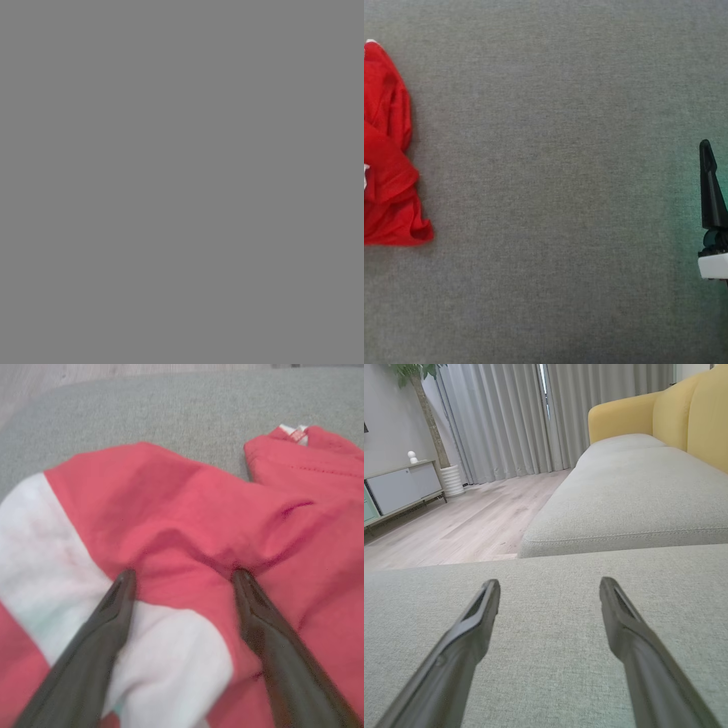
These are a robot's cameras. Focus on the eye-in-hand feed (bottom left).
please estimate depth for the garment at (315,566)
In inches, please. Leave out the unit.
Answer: 4.0
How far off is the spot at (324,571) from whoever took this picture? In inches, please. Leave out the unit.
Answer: 3.9
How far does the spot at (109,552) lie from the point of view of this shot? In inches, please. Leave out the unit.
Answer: 4.3
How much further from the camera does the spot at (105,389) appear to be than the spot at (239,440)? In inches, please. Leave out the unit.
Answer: 1.8
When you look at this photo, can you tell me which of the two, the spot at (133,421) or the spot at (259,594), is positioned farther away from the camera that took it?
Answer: spot at (133,421)
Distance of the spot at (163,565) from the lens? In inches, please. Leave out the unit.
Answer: 4.3
